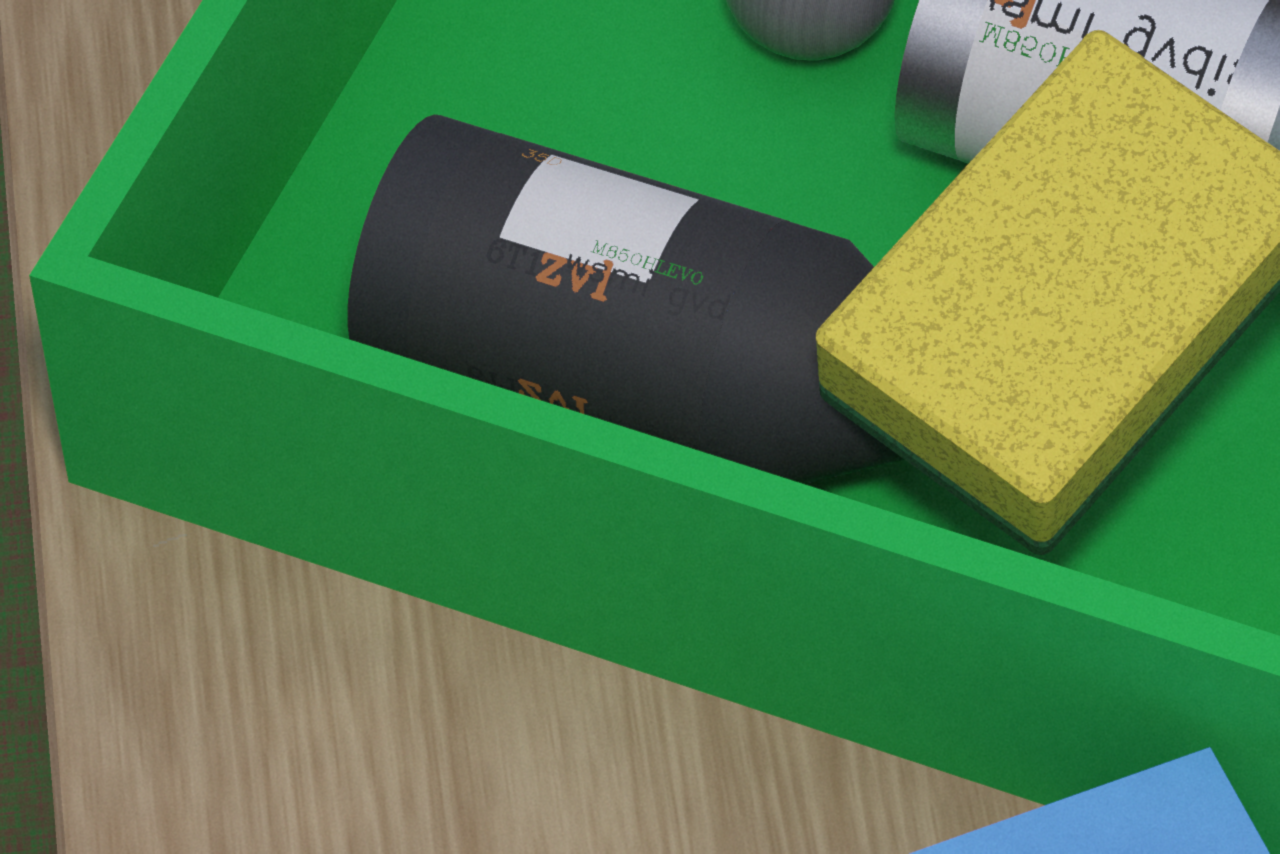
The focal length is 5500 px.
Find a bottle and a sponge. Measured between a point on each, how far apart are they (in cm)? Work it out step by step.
Bottle: at (609, 297), depth: about 121.5 cm
Sponge: at (1062, 292), depth: about 118.1 cm
Gap across the image: about 9.7 cm
Depth gap = 121.5 - 118.1 = 3.4 cm
Straight-line distance = sqrt(gap across the image^2 + depth gap^2) = sqrt(9.7^2 + 3.4^2) = 10.3 cm
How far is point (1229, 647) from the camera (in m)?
1.130
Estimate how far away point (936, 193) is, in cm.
130.1
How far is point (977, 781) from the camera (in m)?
1.202
